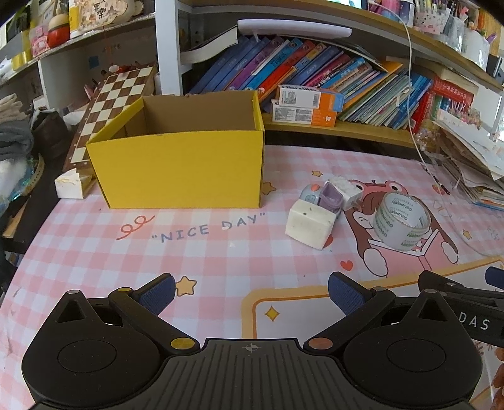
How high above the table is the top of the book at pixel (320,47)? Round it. 22 cm
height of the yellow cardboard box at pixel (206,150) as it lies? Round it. 12 cm
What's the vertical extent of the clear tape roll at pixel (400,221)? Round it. 4 cm
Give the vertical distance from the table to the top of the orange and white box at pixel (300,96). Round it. 12 cm
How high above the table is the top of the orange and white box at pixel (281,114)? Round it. 8 cm
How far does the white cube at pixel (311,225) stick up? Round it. 4 cm
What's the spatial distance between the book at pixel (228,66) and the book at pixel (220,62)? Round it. 2 cm
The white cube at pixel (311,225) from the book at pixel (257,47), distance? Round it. 42 cm
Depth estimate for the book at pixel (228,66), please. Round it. 45 cm
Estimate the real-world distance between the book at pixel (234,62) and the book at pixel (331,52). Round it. 22 cm
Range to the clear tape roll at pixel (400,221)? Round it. 27 cm
